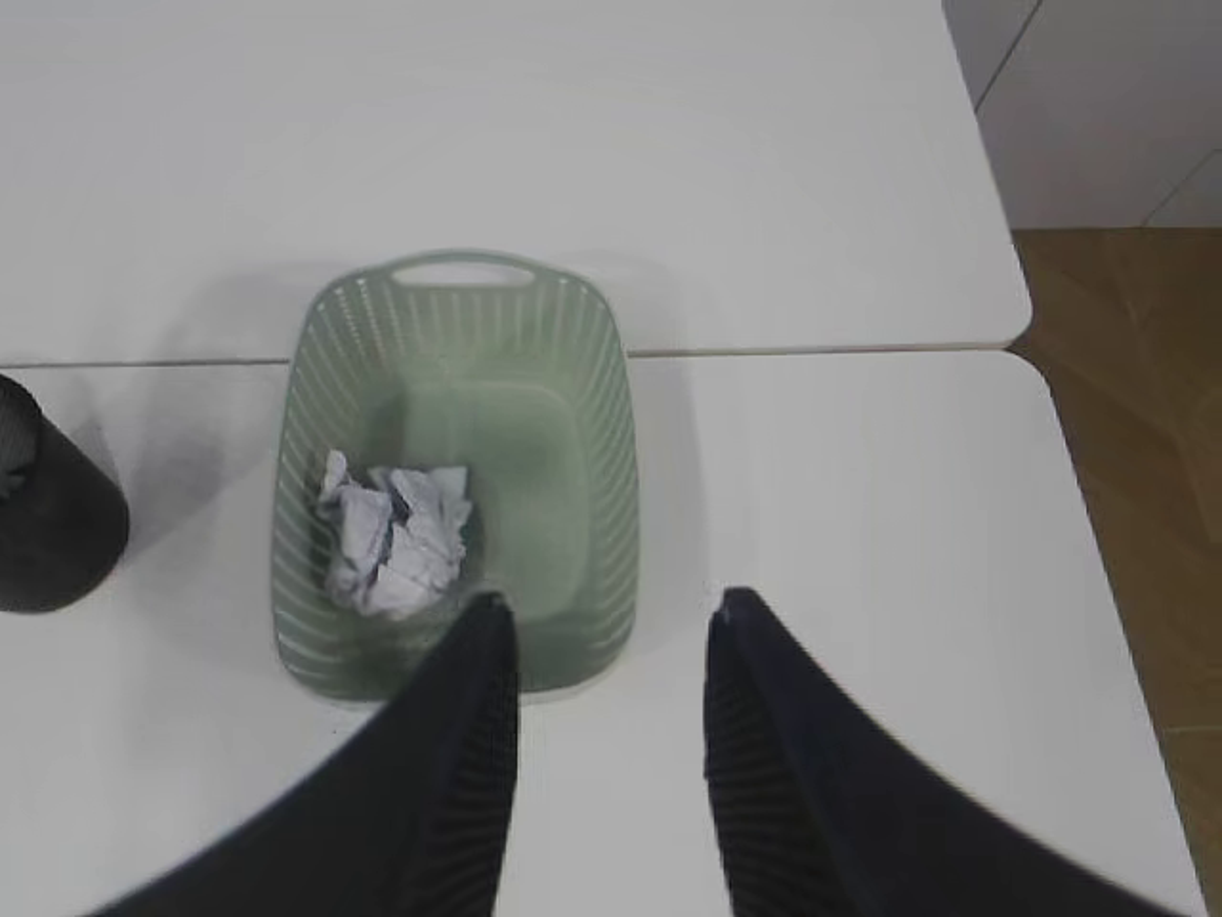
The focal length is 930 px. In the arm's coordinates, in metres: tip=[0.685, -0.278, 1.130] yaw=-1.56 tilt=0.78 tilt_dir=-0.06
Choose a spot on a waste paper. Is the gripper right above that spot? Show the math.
Waste paper: at (398, 537)
Going straight down, the gripper lands at: (541, 727)
Error right in the picture: about -0.068 m
Error up in the picture: about 0.083 m
Picture right, in the arm's axes = (cos(yaw), sin(yaw)) = (cos(-1.56), sin(-1.56)) = (0.011, -1.000)
Picture up, in the arm's axes = (-sin(yaw), cos(yaw)) = (1.000, 0.011)
Move = error right * picture right + error up * picture up = -0.068 * (0.011, -1.000) + 0.083 * (1.000, 0.011) = (0.082, 0.069) m
Target = tip + move = (0.685, -0.278) + (0.082, 0.069) = (0.767, -0.209) m
Length of the move = sqrt(0.082^2 + 0.069^2) = 0.107 m
Lined up (within 0.02 m)? 0.107 >= 0.02, so no
